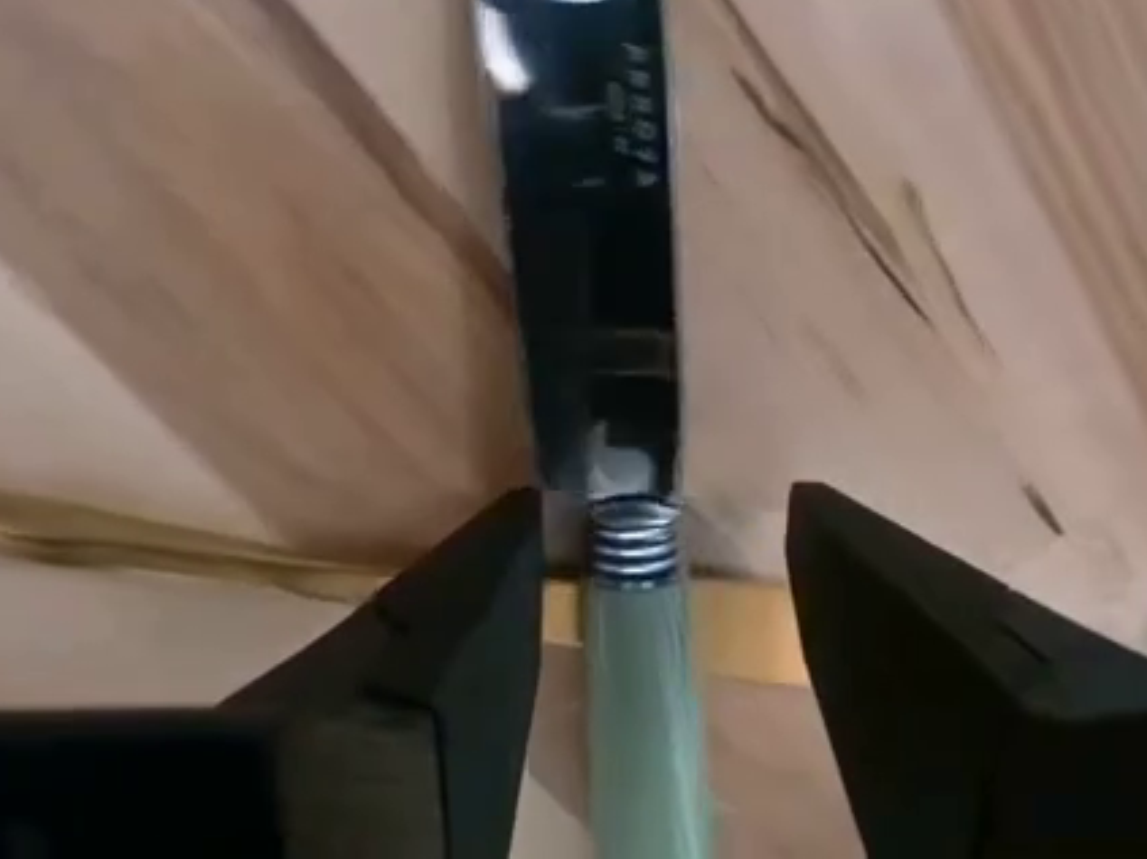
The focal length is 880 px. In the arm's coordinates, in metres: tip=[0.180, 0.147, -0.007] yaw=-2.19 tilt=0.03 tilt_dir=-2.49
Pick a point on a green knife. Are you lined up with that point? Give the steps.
Green knife: at (627, 673)
Where the gripper would land: (673, 522)
Error right in the image ~ -0.006 m
Error up in the image ~ -0.021 m
Image right, in the arm's axes = (cos(yaw), sin(yaw)) = (cos(-2.19), sin(-2.19)) = (-0.580, -0.814)
Image up, in the arm's axes = (-sin(yaw), cos(yaw)) = (0.814, -0.580)
Move = error right * image right + error up * image up = -0.006 * (-0.580, -0.814) + (-0.021) * (0.814, -0.580) = (-0.014, 0.017) m
Target = tip + move = (0.180, 0.147) + (-0.014, 0.017) = (0.166, 0.164) m
Distance to move = sqrt((-0.014)**2 + 0.017**2) = 0.022 m
Lined up (within 0.02 m)? 0.022 >= 0.02, so no
